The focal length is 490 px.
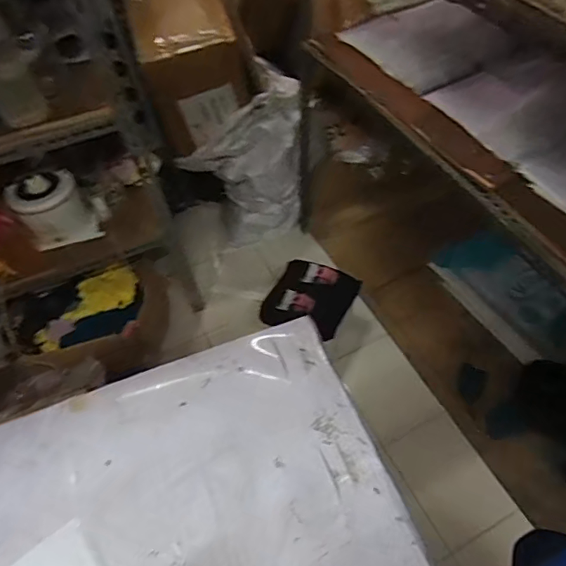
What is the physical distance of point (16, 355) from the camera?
4.608 feet

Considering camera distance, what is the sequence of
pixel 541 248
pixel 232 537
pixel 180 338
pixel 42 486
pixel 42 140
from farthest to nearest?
pixel 180 338
pixel 42 140
pixel 541 248
pixel 42 486
pixel 232 537

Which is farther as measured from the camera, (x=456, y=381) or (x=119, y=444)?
(x=456, y=381)

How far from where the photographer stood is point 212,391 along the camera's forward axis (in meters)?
0.594

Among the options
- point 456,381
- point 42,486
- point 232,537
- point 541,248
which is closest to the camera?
point 232,537

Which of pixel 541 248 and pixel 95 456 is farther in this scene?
pixel 541 248

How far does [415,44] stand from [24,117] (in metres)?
0.904

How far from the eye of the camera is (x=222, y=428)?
563 millimetres

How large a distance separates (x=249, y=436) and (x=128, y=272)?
3.959ft

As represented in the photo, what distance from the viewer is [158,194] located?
1.367 metres

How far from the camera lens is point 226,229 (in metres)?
1.923

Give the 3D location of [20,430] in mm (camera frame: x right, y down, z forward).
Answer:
(-306, 173, 587)

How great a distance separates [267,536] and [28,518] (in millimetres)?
252

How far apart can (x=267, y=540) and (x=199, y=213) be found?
1.575 metres

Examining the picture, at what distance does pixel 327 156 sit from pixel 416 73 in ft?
1.867

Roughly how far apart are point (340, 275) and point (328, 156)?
1.681 ft

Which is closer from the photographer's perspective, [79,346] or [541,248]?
[541,248]

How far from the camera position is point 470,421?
1.340 meters

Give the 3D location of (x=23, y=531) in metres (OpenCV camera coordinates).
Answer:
(-0.267, 0.257, 0.515)

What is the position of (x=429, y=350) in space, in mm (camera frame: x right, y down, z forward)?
(438, 203, 1428)

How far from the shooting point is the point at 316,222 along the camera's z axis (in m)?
2.036

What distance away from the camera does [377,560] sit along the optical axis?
45.6 cm

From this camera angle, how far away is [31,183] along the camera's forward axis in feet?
4.384
